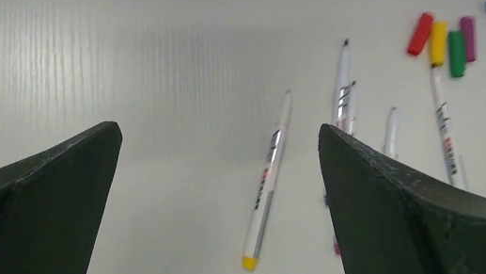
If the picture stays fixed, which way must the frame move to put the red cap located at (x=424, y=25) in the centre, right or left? right
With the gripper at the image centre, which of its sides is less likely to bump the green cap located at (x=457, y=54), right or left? left
